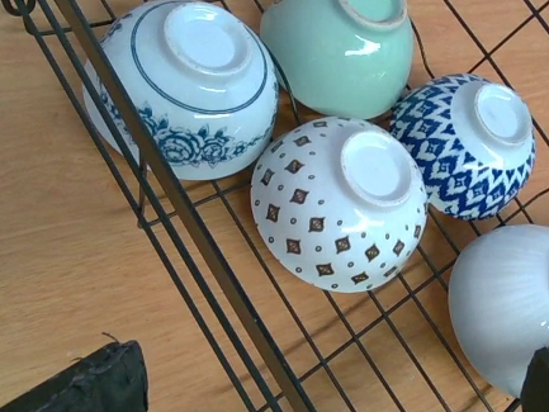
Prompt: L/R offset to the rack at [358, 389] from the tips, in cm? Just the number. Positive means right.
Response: 1.4

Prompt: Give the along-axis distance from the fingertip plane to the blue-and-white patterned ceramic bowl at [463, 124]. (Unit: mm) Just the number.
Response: 253

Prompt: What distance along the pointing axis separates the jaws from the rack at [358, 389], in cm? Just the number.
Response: 15.4

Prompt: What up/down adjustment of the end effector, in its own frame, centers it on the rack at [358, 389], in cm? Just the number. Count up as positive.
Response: -17.1

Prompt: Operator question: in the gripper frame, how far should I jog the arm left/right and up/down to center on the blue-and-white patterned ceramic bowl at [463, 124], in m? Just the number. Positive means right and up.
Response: 0.085, -0.031

